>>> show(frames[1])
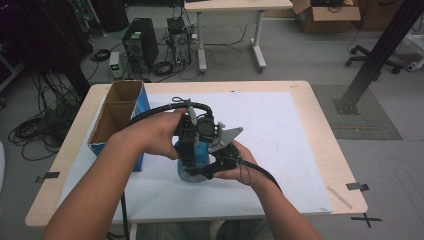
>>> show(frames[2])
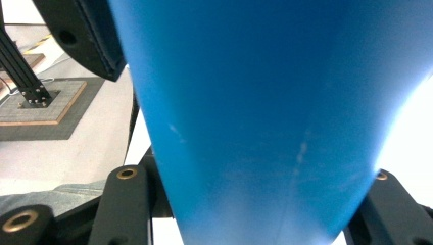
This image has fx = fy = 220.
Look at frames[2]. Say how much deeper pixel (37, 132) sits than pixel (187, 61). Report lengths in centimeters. 118.2 centimeters
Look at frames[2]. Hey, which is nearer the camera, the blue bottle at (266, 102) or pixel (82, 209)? the blue bottle at (266, 102)
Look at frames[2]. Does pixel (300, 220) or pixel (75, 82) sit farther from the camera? pixel (75, 82)
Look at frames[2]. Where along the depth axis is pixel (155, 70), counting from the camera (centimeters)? 4.0 centimeters
